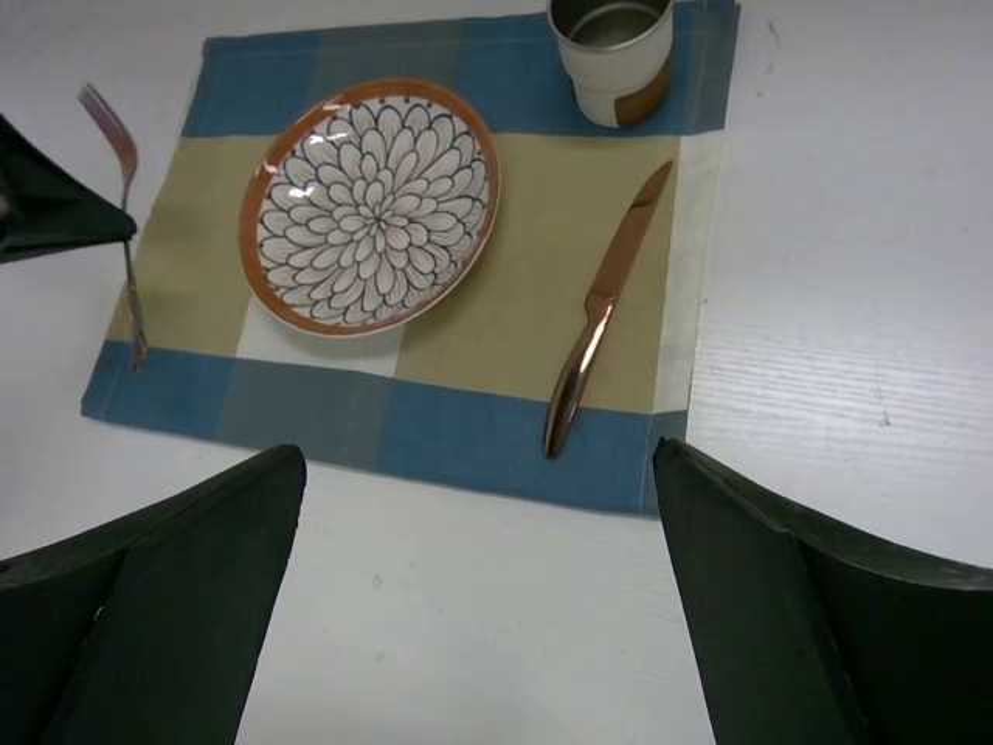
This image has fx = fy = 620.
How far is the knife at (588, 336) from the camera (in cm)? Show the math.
Physical size: about 19.9 cm
Endpoints: (545, 449), (651, 174)
Size in the image = sqrt((651 - 545)^2 + (449 - 174)^2) = 295 px
Distance from the camera = focal length * physical size / size in the image = 620 * 19.9 / 295 = 41.8 cm
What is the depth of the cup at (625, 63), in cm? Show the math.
Physical size: about 7.0 cm
Endpoints: (563, 63), (671, 63)
Size in the image = 671 - 563 = 108 px
Distance from the camera = focal length * physical size / size in the image = 620 * 7.0 / 108 = 40.2 cm
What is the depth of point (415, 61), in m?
0.498
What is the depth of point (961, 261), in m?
0.353
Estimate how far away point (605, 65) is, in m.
0.377
